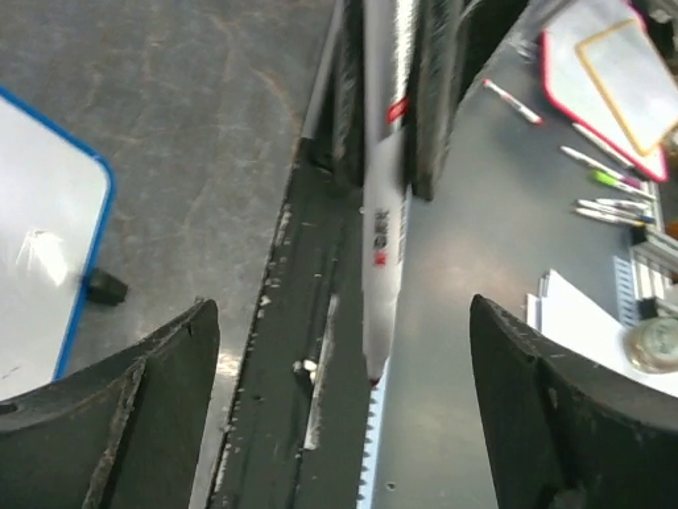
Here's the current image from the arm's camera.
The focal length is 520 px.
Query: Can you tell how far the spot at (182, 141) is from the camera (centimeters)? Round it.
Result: Estimated at 44 cm.
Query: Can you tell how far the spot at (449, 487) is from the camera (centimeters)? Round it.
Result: Estimated at 45 cm.
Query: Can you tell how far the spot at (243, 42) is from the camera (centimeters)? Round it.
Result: Estimated at 51 cm.
